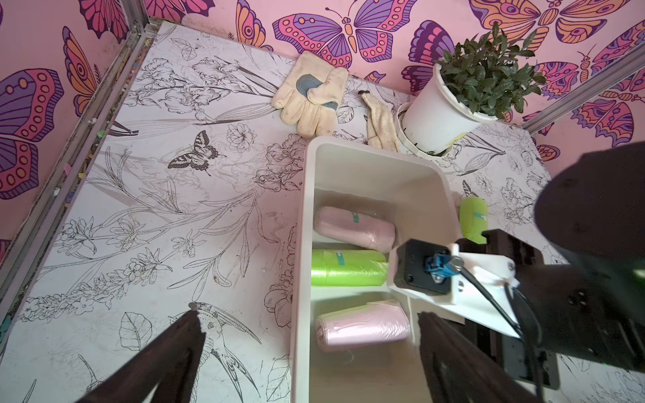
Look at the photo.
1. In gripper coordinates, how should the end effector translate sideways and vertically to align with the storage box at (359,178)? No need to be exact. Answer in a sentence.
The gripper should go 8 cm to the right and 5 cm down.
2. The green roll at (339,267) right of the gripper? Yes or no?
Yes.
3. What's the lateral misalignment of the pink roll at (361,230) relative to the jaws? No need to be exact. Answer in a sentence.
That's 8 cm to the right.
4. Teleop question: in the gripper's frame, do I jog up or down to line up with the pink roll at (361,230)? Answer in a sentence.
In the gripper's frame, pointing straight at the pink roll at (361,230) requires the gripper to move down.
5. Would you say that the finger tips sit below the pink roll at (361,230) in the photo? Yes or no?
Yes.
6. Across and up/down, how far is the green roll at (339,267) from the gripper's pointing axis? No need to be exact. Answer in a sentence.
To center the green roll at (339,267) on the tool axis, the gripper moves 4 cm to the right and 15 cm down.
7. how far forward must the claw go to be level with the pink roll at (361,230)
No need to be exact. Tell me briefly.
Close to 24 cm.
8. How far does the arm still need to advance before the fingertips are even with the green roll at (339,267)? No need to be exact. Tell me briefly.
19 cm along the approach axis.
